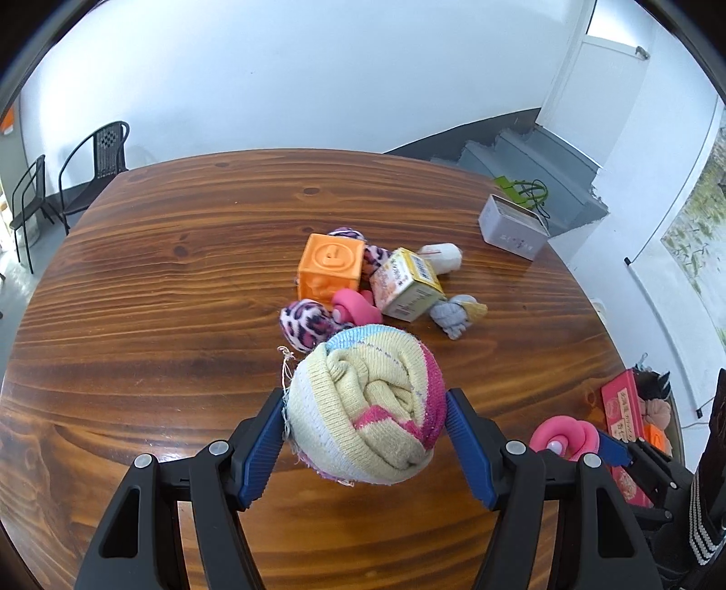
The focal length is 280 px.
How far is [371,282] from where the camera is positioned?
0.28m

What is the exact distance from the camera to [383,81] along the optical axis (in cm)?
120.7

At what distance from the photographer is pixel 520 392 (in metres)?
0.26

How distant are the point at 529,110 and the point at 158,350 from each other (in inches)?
89.85

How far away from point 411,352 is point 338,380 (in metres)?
0.03

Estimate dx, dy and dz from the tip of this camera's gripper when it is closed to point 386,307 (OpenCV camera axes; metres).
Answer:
(0.018, -0.046, 0.135)

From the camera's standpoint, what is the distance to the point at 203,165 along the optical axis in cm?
43.8

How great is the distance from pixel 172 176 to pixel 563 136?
206.8 centimetres

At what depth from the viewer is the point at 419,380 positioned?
0.348ft

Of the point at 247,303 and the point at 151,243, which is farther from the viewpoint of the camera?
the point at 151,243

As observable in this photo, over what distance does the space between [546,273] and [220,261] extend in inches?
19.93

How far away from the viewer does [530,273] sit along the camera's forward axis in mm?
403

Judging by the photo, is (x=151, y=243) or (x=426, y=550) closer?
(x=426, y=550)

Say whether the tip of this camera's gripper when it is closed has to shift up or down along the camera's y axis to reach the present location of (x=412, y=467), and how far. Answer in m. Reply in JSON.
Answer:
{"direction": "down", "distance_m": 0.021}

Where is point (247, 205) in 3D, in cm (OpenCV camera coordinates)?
(-18.2, -17.3, 37.1)

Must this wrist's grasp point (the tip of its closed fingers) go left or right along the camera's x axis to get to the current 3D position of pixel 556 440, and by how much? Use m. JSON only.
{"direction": "right", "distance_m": 0.119}

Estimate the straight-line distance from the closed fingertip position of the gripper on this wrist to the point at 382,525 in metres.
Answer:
0.13

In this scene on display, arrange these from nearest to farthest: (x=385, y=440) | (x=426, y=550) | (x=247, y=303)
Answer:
(x=385, y=440)
(x=426, y=550)
(x=247, y=303)

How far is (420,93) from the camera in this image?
1.27 meters

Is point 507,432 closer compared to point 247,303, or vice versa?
point 507,432

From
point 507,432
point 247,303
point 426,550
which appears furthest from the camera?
point 247,303

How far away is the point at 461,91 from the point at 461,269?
1.69 m

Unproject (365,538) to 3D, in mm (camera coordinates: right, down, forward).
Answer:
(-2, 164, 163)

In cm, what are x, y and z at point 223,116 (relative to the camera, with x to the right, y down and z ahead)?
(-89.8, -126.0, 122.5)

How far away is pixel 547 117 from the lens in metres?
1.27

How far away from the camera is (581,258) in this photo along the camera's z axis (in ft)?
3.85

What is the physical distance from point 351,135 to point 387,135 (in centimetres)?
23.1
